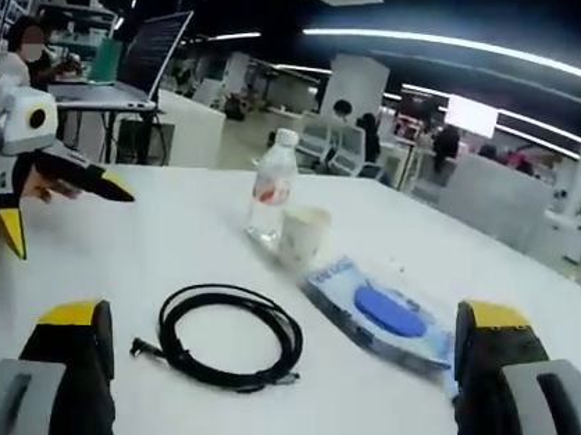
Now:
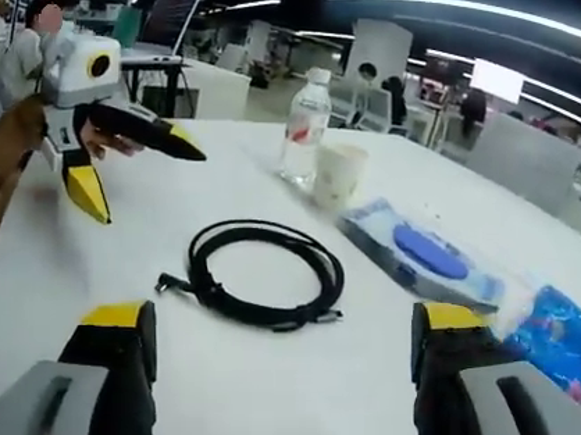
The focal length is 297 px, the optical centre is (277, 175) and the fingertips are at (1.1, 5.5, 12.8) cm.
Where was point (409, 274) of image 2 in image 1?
[366, 336]
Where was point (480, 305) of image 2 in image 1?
[434, 363]
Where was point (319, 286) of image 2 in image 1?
[280, 350]
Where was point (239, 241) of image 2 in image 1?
[206, 305]
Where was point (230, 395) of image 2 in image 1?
out of view
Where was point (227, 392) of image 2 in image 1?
out of view
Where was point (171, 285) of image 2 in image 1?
[144, 350]
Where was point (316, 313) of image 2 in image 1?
[276, 376]
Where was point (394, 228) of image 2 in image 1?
[355, 290]
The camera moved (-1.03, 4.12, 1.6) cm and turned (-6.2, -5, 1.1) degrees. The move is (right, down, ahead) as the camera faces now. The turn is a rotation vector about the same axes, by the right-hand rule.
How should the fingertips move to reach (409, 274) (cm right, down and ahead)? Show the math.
Same point in image 1: (366, 336)
Lens distortion: too large to triangulate
Depth ≈ 26.7 cm
Right of the camera ≈ 13.3 cm
Down from the camera ≈ 10.0 cm
Offset = (right, down, depth) - fingertips = (13.3, 10.0, 26.7) - (1.1, 5.5, 12.8) = (12.2, 4.5, 13.9) cm
Between the fingers? no
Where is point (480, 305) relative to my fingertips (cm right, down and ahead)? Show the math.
Same point in image 1: (434, 363)
Lens distortion: too large to triangulate
Depth ≈ 21.6 cm
Right of the camera ≈ 19.5 cm
Down from the camera ≈ 12.5 cm
Offset = (right, down, depth) - fingertips = (19.5, 12.5, 21.6) - (1.1, 5.5, 12.8) = (18.4, 7.0, 8.8) cm
Between the fingers? no
